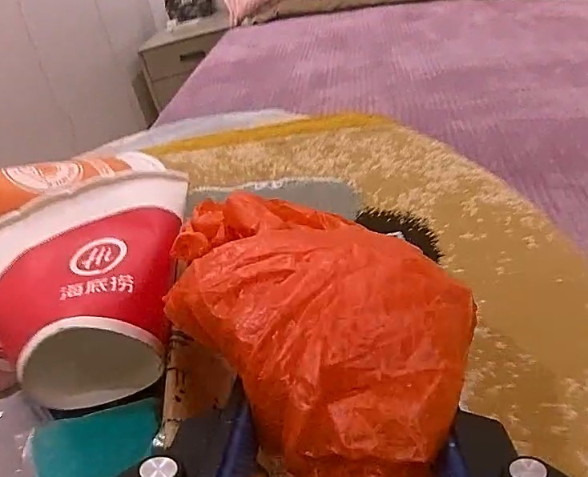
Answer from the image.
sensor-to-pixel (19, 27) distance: 132.7 cm
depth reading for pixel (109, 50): 185.5 cm
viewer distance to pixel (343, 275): 10.1 cm
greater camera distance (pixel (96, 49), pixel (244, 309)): pixel (96, 49)
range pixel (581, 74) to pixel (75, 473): 95.0 cm
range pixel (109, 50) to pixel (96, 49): 9.8 cm
